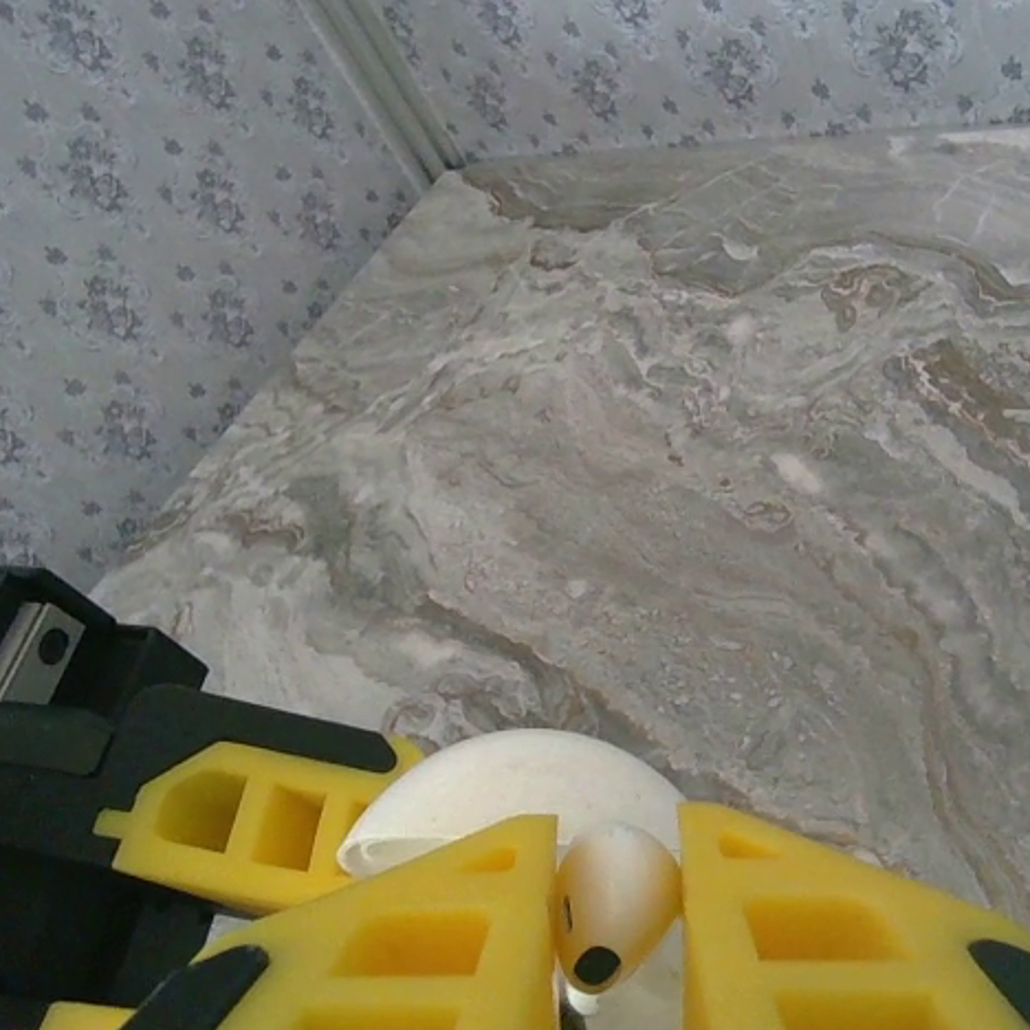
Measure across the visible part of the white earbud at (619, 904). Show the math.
Actual size ≈ 1.4 cm
Opposite edges: (619, 826), (619, 980)
Size in pixels = 980 - 826 = 154 px
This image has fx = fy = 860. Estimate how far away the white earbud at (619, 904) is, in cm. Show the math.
Depth = focal length × actual size / size in pixels = 860 × 1.4 / 154 = 7.8 cm
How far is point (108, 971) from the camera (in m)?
0.14
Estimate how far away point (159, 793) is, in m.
0.12
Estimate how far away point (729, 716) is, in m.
0.34
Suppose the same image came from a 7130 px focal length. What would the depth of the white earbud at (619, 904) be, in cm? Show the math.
Depth = focal length × actual size / size in pixels = 7130 × 1.4 / 154 = 64.8 cm
